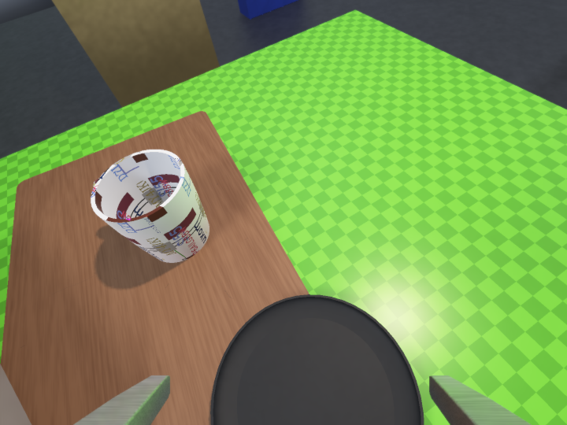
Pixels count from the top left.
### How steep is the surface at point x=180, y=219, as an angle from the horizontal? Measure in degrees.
86 deg

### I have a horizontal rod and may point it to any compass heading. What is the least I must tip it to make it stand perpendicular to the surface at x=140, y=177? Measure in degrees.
3 deg

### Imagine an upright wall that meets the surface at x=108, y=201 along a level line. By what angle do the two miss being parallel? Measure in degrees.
2 deg

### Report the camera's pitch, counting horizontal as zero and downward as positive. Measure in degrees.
55 deg

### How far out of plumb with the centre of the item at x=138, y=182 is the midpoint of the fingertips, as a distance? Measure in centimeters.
20.7 centimetres

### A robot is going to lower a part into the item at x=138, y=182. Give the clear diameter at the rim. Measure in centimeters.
7.4 centimetres

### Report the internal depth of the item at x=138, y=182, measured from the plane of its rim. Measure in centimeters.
8.3 centimetres

